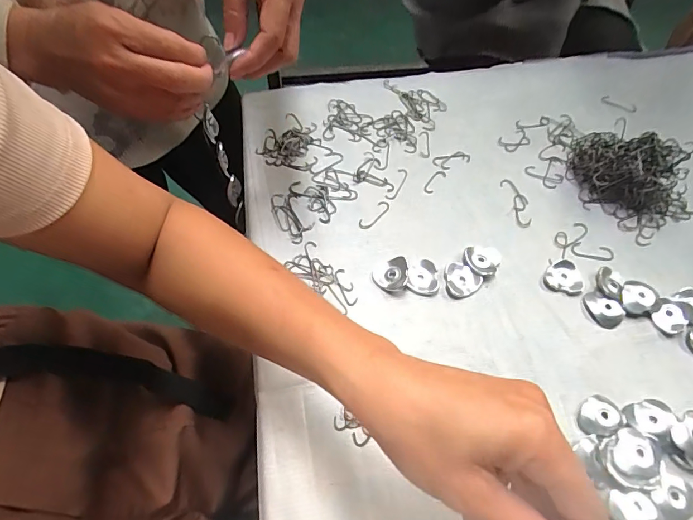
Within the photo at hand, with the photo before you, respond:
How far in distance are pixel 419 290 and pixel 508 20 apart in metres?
0.522

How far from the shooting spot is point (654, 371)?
38.0 centimetres

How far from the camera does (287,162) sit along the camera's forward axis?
1.619ft

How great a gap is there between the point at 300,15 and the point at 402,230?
8.40 inches

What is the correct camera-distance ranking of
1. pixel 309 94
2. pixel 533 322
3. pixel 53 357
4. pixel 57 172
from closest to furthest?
pixel 57 172
pixel 53 357
pixel 533 322
pixel 309 94

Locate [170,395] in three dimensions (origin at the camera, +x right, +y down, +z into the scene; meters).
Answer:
(-0.169, 0.131, 0.417)

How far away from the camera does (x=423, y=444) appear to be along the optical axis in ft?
0.612

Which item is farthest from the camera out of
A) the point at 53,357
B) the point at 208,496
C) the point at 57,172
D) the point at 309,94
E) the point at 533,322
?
the point at 309,94

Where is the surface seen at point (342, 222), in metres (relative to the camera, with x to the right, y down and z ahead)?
(-0.004, -0.039, 0.453)

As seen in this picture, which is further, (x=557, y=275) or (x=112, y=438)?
(x=557, y=275)

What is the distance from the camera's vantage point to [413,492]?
326 mm

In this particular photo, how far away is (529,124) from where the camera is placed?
0.530 m

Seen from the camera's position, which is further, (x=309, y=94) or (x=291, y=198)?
(x=309, y=94)

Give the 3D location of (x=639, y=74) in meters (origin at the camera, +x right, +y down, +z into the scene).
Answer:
(0.383, -0.243, 0.567)

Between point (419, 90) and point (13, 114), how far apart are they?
17.78 inches

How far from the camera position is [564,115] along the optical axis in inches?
21.02

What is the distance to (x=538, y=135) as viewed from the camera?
20.65 inches

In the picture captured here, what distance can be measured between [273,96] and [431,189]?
0.234 m

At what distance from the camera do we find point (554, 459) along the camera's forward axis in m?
0.175

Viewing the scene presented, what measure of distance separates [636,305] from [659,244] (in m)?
0.090

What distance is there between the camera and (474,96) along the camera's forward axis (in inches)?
21.72

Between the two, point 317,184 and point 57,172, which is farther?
point 317,184

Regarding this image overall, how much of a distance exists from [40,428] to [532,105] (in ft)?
1.958
